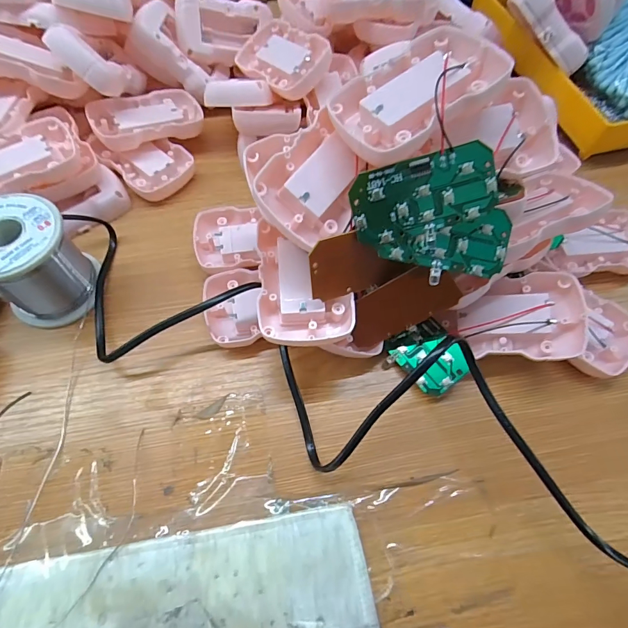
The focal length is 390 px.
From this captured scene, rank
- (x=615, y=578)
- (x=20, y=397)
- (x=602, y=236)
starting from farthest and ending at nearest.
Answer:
(x=602, y=236) → (x=20, y=397) → (x=615, y=578)

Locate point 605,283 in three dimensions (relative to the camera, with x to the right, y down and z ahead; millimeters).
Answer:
(229, -24, 307)

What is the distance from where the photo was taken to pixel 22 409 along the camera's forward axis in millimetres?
244

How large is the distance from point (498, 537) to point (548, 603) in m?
0.036

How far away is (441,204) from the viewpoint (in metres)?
0.201

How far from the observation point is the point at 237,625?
19.3 centimetres

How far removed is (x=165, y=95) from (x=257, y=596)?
38.7 cm

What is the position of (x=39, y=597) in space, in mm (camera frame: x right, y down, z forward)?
(-137, 141, 195)

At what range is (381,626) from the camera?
7.80 inches

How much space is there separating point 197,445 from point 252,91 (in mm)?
268

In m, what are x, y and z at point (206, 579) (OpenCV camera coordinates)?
(-0.056, 0.137, 0.201)

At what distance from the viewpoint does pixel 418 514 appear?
0.224 m

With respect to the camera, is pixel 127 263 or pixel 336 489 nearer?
pixel 336 489

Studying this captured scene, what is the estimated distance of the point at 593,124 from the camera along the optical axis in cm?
33.2

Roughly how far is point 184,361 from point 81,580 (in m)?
0.125

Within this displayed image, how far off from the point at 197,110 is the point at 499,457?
36.4 centimetres

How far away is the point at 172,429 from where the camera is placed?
0.241 m

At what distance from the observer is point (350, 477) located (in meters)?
0.231

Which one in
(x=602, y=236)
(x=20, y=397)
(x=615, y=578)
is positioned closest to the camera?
(x=615, y=578)

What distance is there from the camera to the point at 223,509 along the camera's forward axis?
0.219 metres

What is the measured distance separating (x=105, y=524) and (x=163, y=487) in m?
0.033

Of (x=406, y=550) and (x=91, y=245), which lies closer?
(x=406, y=550)

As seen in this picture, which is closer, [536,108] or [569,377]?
[536,108]
